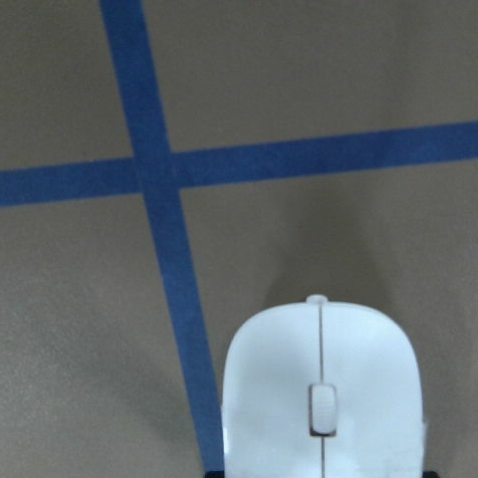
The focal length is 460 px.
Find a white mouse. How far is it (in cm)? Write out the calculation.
Position in the image: (323, 390)
Opposite edges: (223, 386), (419, 386)
Size in pixels = 419 - 223 = 196 px
Actual size ≈ 5.6 cm
Distance from the camera = focal length · actual size / size in pixels = 460 · 5.6 / 196 = 13.1 cm
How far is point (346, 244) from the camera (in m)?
0.133
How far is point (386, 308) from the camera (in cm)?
14.0
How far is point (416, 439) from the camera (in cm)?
12.9
